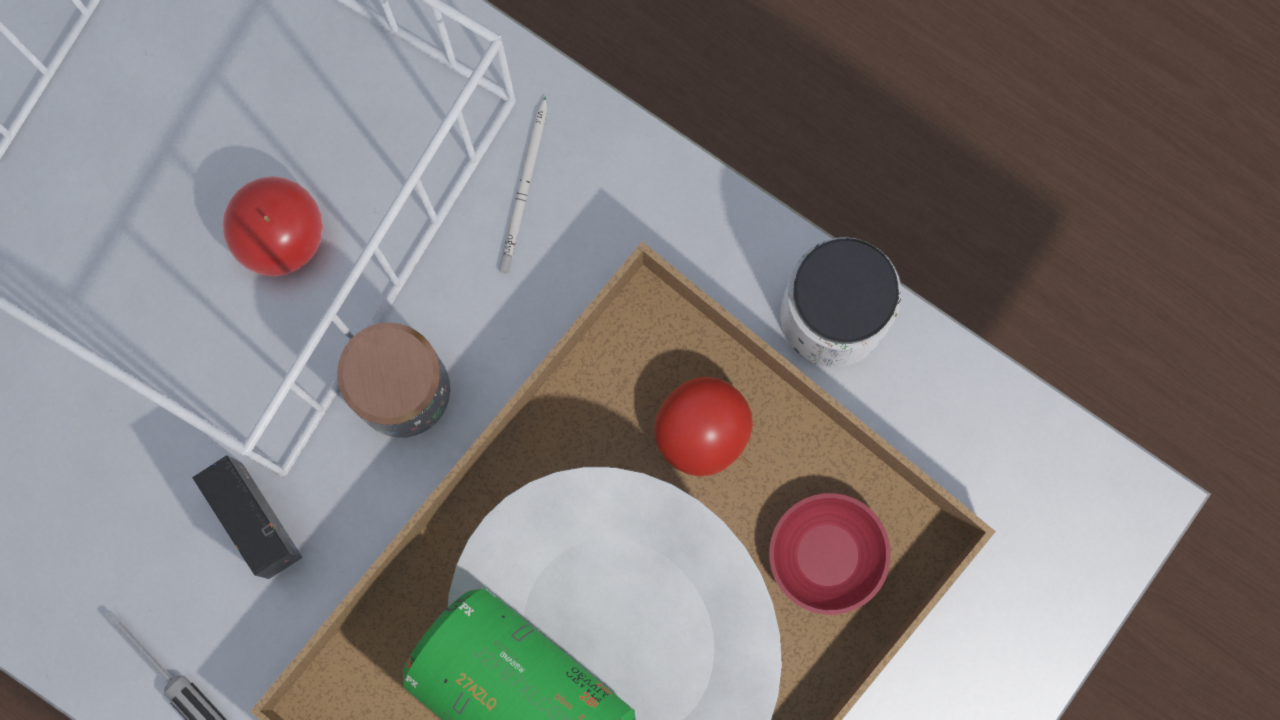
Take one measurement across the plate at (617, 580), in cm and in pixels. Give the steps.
True size ≈ 21.7 cm
Edge pixels: (495, 508), (779, 676)
Size in the image = √((779 - 495)² + (676 - 508)²) = 330 px
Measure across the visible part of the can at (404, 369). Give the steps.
True size ≈ 6.5 cm
Edge pixels: (358, 415), (430, 344)
Size in the image = √((430 - 358)² + (415 - 344)²) = 101 px
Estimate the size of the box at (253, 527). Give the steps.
True size ≈ 8.5 cm
Edge pixels: (213, 463), (281, 570)
Size in the image = √((281 - 213)² + (570 - 463)²) = 127 px
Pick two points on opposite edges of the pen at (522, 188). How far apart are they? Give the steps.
True size ≈ 12.4 cm
Edge pixels: (503, 272), (545, 96)
Size in the image = √((545 - 503)² + (272 - 96)²) = 181 px
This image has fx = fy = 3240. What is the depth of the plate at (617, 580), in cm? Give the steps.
Depth = focal length × true size / size in the image = 3240 × 21.7 / 330 = 213.1 cm
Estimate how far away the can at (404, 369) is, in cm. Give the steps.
Depth = focal length × true size / size in the image = 3240 × 6.5 / 101 = 208.5 cm
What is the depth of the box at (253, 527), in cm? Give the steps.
Depth = focal length × true size / size in the image = 3240 × 8.5 / 127 = 216.9 cm
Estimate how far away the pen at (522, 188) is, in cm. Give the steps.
Depth = focal length × true size / size in the image = 3240 × 12.4 / 181 = 222.0 cm
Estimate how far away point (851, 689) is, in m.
2.170
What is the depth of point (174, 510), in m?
2.192
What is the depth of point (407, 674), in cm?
207.2
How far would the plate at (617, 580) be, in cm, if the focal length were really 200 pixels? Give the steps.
Depth = focal length × true size / size in the image = 200 × 21.7 / 330 = 13.2 cm
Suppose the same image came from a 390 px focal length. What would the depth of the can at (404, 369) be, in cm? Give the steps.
Depth = focal length × true size / size in the image = 390 × 6.5 / 101 = 25.1 cm
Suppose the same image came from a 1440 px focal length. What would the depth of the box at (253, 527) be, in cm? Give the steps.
Depth = focal length × true size / size in the image = 1440 × 8.5 / 127 = 96.4 cm
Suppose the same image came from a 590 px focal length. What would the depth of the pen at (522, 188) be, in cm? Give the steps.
Depth = focal length × true size / size in the image = 590 × 12.4 / 181 = 40.4 cm
